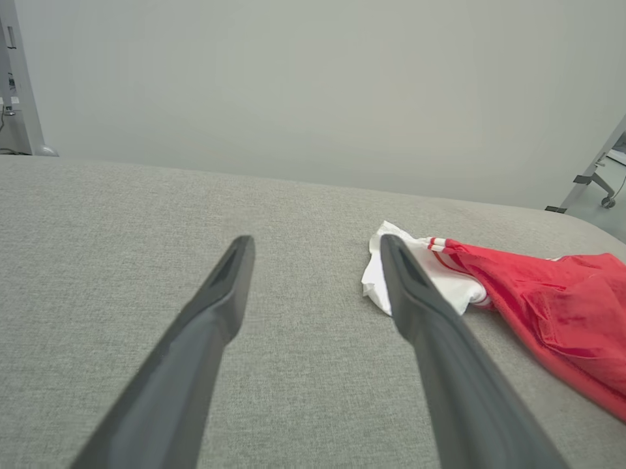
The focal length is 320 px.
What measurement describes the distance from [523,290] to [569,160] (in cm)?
62.8

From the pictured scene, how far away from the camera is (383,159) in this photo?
2.206ft

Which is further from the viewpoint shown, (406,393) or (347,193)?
(347,193)

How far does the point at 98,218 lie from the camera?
27.9 centimetres

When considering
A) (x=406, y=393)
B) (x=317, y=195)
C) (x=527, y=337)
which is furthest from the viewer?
(x=317, y=195)

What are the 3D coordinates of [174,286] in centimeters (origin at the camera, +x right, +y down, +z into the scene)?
(-10.4, 3.9, 23.7)

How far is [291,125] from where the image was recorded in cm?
60.9

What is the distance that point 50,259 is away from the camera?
232 mm

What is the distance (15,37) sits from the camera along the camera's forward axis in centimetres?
47.1

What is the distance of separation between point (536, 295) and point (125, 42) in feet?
2.157

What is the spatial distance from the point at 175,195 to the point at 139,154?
0.356 m

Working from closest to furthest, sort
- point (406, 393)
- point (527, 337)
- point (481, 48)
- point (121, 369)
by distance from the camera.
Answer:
point (121, 369) → point (406, 393) → point (527, 337) → point (481, 48)

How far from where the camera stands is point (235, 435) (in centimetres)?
17.3

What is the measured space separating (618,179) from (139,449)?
2.677 m

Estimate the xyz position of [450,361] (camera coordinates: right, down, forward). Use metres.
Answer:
(0.027, 0.025, 0.065)

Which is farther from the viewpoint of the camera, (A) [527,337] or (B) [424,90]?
(B) [424,90]

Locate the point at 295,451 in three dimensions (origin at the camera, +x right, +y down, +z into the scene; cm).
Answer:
(-1.0, 11.8, 17.4)

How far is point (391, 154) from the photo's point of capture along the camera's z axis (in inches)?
26.23

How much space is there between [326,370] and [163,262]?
0.152 meters

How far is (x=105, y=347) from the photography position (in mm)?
191

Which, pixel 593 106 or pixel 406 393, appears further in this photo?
pixel 593 106

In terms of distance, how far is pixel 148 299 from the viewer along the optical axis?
0.732 feet

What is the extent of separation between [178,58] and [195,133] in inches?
5.19
